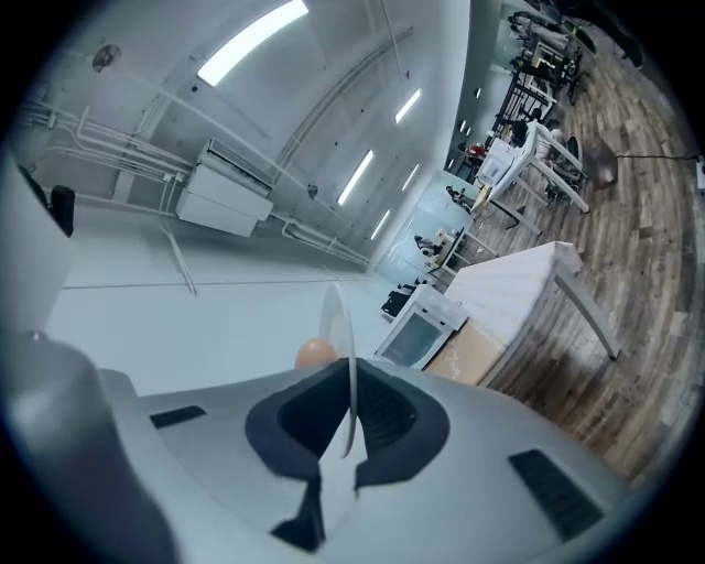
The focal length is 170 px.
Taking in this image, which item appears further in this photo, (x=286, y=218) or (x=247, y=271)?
(x=286, y=218)

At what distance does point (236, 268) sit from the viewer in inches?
54.94

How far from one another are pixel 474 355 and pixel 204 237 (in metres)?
2.428

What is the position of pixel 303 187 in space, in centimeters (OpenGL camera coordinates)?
(-67.8, 128.5, -212.5)

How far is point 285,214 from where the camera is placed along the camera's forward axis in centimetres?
219.6

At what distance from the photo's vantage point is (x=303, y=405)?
65 millimetres

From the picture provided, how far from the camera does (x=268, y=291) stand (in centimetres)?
138.7

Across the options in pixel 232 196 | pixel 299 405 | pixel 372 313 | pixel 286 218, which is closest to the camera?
pixel 299 405

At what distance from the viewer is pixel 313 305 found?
165.9cm

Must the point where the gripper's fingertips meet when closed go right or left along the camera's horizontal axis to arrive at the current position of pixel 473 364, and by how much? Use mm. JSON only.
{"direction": "right", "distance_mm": 394}

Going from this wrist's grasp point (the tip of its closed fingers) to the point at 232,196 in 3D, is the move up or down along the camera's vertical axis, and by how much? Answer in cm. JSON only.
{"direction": "up", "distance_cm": 86.8}

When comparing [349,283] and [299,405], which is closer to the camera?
[299,405]

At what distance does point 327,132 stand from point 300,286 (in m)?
2.805

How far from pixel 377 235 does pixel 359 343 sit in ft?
15.942

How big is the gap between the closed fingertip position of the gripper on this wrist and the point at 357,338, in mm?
1554

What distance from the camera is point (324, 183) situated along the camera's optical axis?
327.6cm

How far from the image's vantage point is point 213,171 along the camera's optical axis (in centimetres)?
104.5

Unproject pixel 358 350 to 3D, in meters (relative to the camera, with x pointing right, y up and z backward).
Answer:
(0.059, -0.625, -1.377)

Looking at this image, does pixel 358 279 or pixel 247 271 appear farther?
pixel 358 279

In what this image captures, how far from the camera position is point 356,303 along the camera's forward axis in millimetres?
2585

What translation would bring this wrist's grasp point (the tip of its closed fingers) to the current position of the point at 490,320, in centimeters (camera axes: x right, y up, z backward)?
(50.0, -9.3, -37.4)

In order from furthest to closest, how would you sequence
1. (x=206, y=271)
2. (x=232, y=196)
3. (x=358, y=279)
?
(x=358, y=279)
(x=232, y=196)
(x=206, y=271)

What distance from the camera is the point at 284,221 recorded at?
2148mm

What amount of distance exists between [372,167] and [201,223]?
4623 mm

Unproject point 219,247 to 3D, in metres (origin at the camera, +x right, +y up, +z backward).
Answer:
(-1.468, 0.353, -1.553)

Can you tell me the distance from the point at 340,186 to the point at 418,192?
3220mm

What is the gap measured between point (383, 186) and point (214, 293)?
5945 mm
